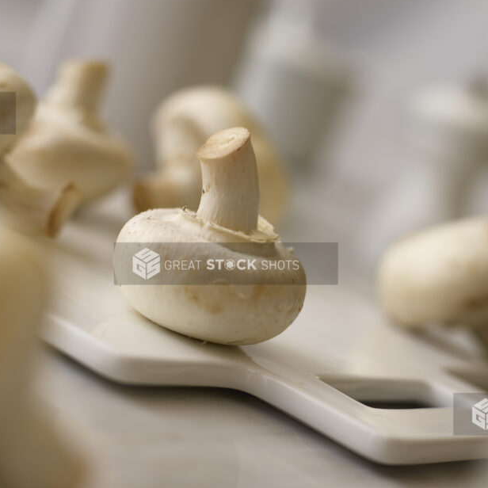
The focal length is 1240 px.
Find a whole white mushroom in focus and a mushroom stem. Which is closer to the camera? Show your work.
Whole white mushroom in focus: at (220, 242), depth ≈ 31.5 cm
Mushroom stem: at (29, 461), depth ≈ 22.6 cm
Depths: 22.6 < 31.5
Answer: mushroom stem
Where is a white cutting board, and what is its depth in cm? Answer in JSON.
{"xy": [265, 369], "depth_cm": 31.2}
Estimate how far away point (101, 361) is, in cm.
29.0
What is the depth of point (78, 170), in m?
0.407
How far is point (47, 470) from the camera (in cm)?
22.8
